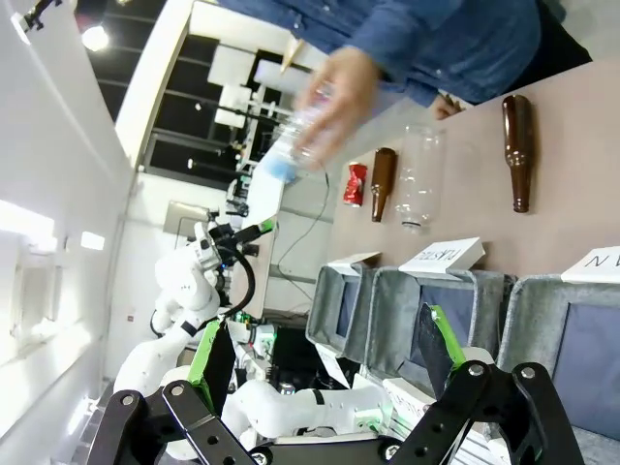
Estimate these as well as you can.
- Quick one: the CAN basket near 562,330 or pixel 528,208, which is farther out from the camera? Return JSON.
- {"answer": "pixel 528,208"}
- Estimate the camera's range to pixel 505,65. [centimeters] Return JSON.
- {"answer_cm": 48.3}
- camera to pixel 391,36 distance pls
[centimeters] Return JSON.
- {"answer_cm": 35.6}
